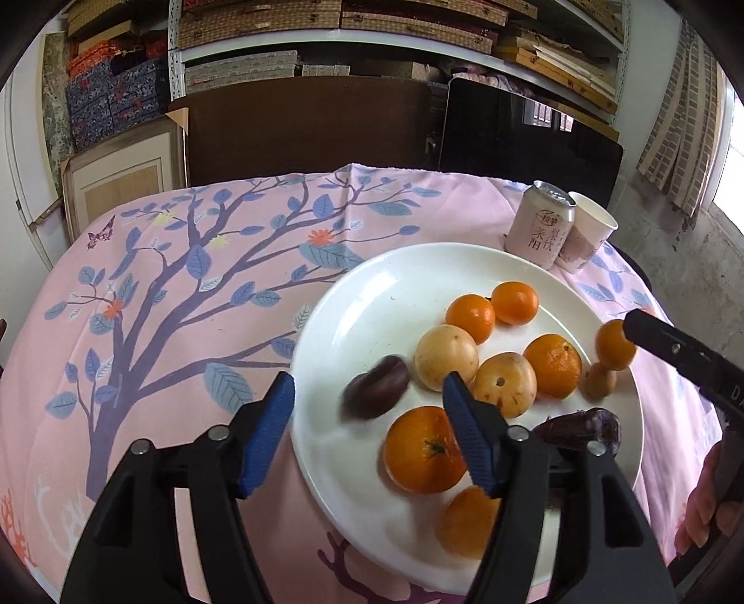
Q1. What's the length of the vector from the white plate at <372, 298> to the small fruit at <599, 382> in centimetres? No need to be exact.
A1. Approx. 19cm

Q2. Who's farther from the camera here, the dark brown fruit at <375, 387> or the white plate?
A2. The white plate

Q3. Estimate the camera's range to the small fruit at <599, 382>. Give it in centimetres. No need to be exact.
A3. Approx. 16cm

